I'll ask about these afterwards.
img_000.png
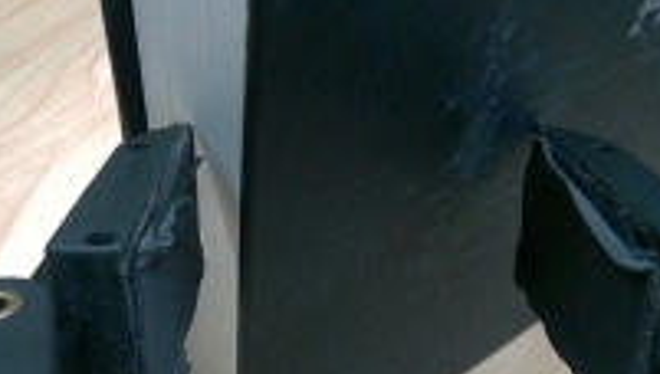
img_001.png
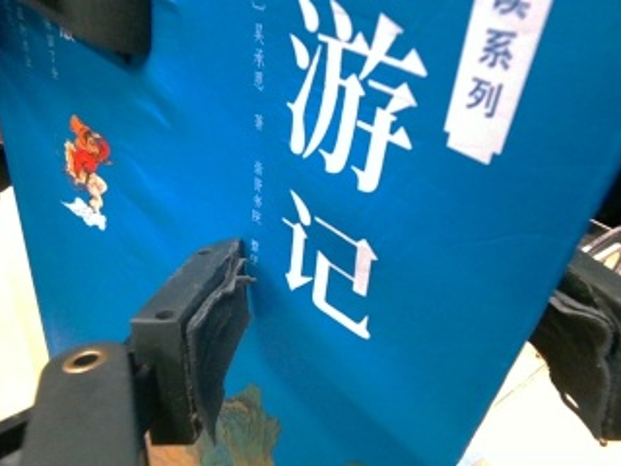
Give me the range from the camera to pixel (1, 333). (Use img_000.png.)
approx. 6.5cm
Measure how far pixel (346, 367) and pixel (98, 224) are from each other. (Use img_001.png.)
approx. 11.8cm
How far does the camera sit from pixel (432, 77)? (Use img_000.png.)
approx. 9.4cm
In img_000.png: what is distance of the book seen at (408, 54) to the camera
approx. 8.8cm
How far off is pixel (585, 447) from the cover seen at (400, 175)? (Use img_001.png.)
approx. 32.9cm
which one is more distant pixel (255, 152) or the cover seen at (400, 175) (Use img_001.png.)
pixel (255, 152)
